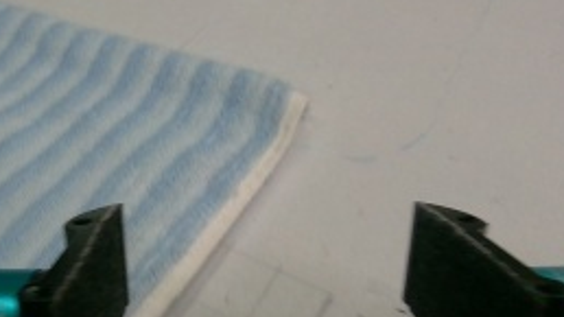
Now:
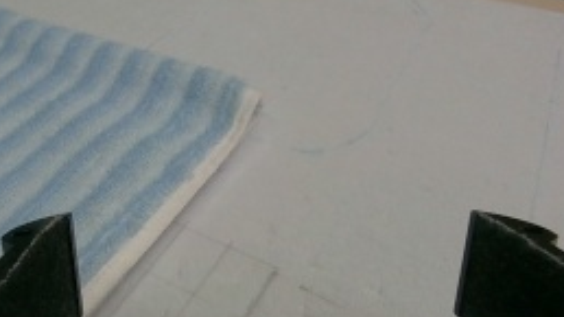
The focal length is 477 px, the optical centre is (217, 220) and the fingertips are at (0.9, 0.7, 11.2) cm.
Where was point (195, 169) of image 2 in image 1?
[240, 184]
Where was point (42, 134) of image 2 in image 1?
[79, 149]
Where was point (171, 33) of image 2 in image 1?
[207, 29]
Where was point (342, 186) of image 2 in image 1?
[399, 199]
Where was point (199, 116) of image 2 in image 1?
[241, 124]
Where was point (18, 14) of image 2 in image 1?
[50, 17]
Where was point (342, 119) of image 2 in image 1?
[396, 121]
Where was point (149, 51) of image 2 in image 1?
[185, 52]
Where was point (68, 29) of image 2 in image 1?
[101, 31]
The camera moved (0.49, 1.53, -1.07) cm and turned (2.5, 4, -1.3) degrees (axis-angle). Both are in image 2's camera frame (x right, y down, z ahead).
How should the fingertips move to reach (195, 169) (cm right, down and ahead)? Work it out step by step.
Match in image 1: (240, 184)
Lens distortion: small
With the camera's turn undone = (240, 184) rotated by (-2.5, -4, 1.3) degrees = (207, 205)
Disparity in y = 205 - 169 = 36 px
Pixels from centre = 205 - 220 = -15 px
Depth = (focal length × move down - pixels from centre × move ahead) / disparity = (477 × 1.53 - (-15) × (-1.07)) / 36 = (729.81 - 16.05) / 36 = 713.76 / 36 = 19.8 cm
Right of the camera = (x - centre x) × depth / focal length = (195 - 217) × 19.8 / 477 = -0.9 cm
Down from the camera = (y - centre y) × depth / focal length = (169 - 220) × 19.8 / 477 = -2.1 cm
From the fingertips = (right, down, depth) - fingertips = (-0.9, -2.1, 19.8) - (0.9, 0.7, 11.2) = (-1.8, -2.8, 8.6) cm
Between the fingers? no
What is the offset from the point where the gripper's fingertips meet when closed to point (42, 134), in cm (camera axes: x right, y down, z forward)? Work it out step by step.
Match in image 1: (79, 149)
Lens distortion: small
With the camera's turn undone = (79, 149) rotated by (-2.5, -4, 1.3) degrees = (44, 165)
Disparity in y = 165 - 134 = 31 px
Pixels from centre = 165 - 220 = -55 px
Depth = (focal length × move down - pixels from centre × move ahead) / disparity = (477 × 1.53 - (-55) × (-1.07)) / 31 = (729.81 - 58.85) / 31 = 670.96 / 31 = 21.6 cm
Right of the camera = (x - centre x) × depth / focal length = (42 - 217) × 21.6 / 477 = -7.9 cm
Down from the camera = (y - centre y) × depth / focal length = (134 - 220) × 21.6 / 477 = -3.9 cm
From the fingertips = (right, down, depth) - fingertips = (-7.9, -3.9, 21.6) - (0.9, 0.7, 11.2) = (-8.8, -4.6, 10.4) cm
Between the fingers? no
